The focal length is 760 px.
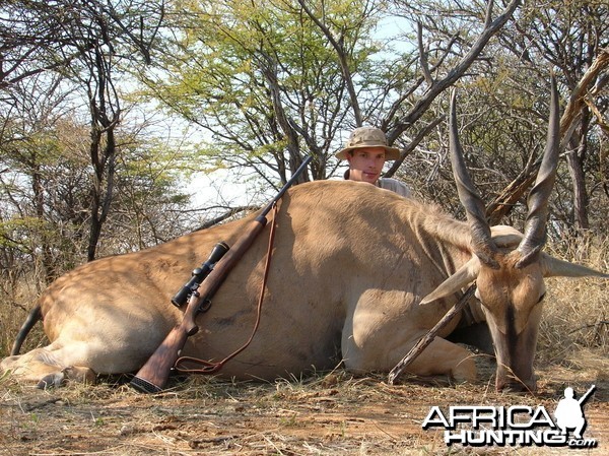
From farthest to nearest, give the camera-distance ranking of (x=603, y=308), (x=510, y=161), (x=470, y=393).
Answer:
1. (x=510, y=161)
2. (x=603, y=308)
3. (x=470, y=393)

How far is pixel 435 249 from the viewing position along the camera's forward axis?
4980 mm

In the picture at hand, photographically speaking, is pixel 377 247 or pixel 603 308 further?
pixel 603 308

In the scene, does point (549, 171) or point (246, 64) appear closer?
point (549, 171)

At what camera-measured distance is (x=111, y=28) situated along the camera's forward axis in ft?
21.7

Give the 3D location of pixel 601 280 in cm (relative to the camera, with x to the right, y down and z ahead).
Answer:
(272, 48, 694)

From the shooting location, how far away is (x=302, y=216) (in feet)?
17.0

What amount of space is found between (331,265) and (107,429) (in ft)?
6.33

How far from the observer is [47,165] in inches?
377

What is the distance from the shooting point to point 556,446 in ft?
10.2

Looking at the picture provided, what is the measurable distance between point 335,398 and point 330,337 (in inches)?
30.4

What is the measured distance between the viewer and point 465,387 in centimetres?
443

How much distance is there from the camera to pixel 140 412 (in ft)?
12.7

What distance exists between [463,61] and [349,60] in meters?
3.49

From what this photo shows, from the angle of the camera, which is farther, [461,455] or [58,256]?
[58,256]

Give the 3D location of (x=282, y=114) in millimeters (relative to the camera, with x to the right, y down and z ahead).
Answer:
(-254, -1325, 8820)

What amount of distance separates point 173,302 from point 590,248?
5.11m

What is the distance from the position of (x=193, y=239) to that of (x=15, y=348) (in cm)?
144

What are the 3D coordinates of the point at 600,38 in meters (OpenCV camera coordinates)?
(3.82, -2.45, 9.77)

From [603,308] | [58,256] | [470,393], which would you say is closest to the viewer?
[470,393]

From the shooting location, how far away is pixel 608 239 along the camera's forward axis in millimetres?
7840

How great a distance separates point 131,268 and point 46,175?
4.60 meters

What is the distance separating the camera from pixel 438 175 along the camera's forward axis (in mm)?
10477
